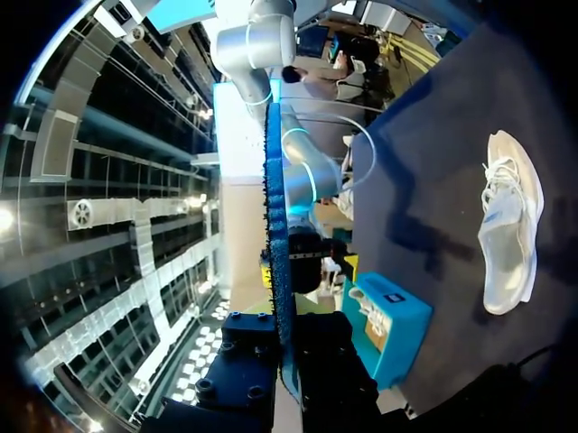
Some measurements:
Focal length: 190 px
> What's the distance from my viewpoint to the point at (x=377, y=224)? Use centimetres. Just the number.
71.5
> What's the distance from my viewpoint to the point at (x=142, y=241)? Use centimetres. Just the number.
361.7
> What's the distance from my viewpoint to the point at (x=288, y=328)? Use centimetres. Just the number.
7.1
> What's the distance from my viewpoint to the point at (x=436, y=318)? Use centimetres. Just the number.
32.5
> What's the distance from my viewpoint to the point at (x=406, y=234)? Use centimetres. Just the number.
51.6
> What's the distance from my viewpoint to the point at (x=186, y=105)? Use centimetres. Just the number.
493.1
